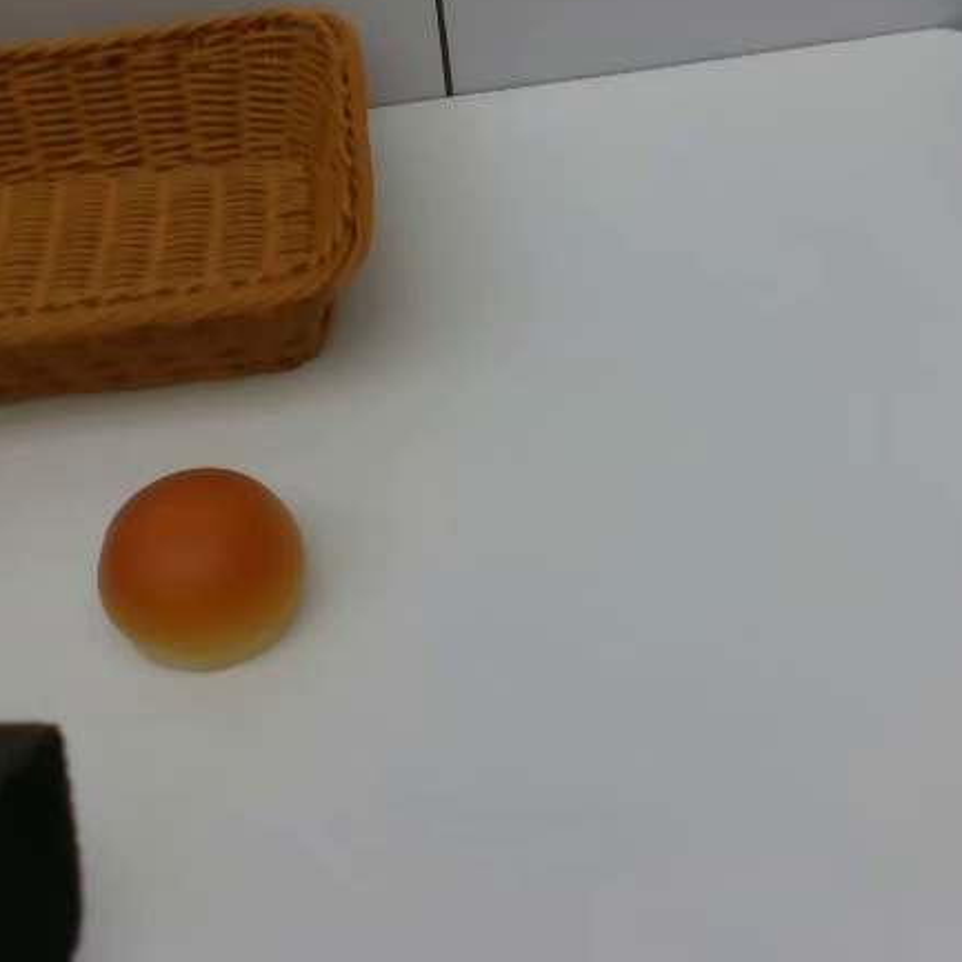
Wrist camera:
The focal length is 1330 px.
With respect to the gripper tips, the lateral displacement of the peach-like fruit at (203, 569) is 9.4 cm to the left.
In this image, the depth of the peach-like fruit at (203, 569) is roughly 42.2 cm.
